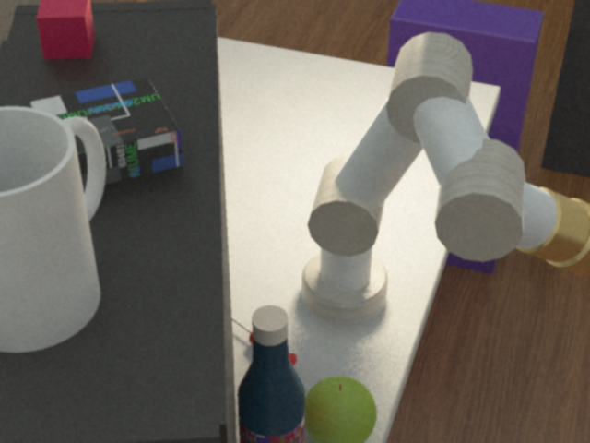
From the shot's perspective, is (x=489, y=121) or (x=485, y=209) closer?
(x=485, y=209)

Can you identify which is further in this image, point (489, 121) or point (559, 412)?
point (559, 412)

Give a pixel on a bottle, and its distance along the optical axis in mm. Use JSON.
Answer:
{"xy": [271, 385], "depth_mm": 827}

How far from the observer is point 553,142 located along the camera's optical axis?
242.5 cm

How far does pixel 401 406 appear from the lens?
189.2 cm

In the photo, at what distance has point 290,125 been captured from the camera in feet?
4.68

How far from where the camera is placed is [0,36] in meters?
1.52

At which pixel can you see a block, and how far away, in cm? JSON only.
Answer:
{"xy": [65, 29], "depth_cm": 73.9}

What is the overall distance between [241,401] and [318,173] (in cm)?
54.1

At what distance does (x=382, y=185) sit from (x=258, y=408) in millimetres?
286

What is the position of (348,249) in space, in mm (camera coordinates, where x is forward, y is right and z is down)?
(1052, 57, 30)

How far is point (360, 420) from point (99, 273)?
44.5cm

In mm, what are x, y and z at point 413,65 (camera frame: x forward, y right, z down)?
(921, 111, -146)

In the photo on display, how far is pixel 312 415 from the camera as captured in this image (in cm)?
95.1

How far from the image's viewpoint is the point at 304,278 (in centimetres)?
112.8

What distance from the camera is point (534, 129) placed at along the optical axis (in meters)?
2.62

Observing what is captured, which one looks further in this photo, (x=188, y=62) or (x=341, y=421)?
(x=341, y=421)

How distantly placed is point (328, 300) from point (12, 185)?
0.60m

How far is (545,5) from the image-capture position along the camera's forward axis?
3.16 metres
